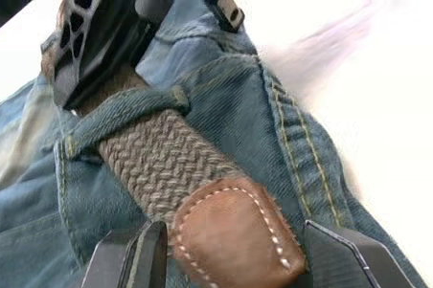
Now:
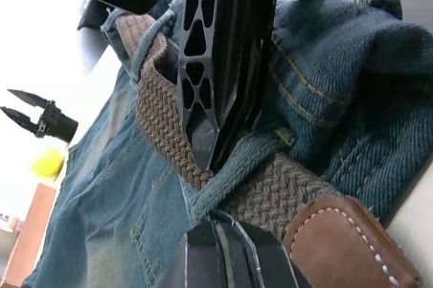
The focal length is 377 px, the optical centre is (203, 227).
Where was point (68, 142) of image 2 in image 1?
out of view
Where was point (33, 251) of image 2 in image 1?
out of view
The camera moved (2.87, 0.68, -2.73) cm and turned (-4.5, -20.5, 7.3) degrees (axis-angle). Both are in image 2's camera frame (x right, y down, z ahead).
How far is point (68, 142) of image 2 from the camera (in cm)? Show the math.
Same point in image 1: out of view, so can't triangulate
Depth by eye ≈ 74.1 cm
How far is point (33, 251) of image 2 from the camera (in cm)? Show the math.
Same point in image 1: out of view, so can't triangulate
Depth by eye ≈ 57.2 cm
